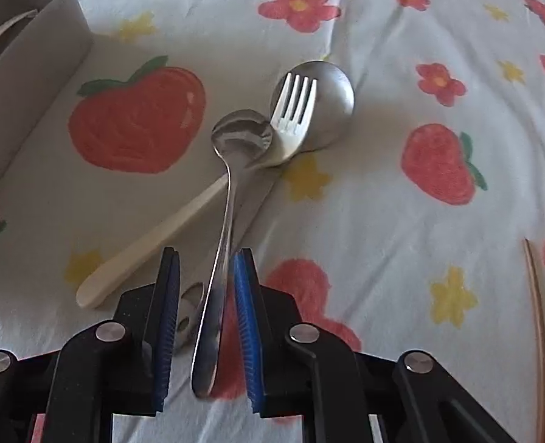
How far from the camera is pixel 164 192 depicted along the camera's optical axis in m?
0.173

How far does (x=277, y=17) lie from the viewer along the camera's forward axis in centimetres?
22.6

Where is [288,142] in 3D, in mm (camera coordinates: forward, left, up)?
(176, -8, 37)

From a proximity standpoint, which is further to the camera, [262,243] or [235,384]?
[262,243]

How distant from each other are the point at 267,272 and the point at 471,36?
9.28 inches

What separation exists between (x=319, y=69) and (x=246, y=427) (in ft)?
0.560

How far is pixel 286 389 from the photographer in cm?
7.3

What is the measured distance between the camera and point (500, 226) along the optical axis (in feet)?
0.579

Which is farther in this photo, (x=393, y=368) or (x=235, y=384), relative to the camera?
(x=235, y=384)

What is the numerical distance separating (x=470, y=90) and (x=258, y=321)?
20.9 centimetres

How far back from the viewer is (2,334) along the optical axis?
139 mm

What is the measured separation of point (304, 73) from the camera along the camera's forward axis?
181 mm

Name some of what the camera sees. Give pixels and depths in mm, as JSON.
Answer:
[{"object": "small steel spoon", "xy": [235, 171], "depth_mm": 173}, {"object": "cream-handled fork", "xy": [148, 240], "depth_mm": 158}, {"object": "metal tin", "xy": [39, 75], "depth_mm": 170}, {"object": "large steel spoon", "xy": [331, 100], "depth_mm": 176}]

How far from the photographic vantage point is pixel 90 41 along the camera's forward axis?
205 mm

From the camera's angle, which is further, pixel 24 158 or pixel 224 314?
pixel 24 158

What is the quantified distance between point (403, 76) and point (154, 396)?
21.6 centimetres

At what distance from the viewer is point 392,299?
16.0 centimetres

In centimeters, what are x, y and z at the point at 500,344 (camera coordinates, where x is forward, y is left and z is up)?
(15.3, -11.4, -6.3)
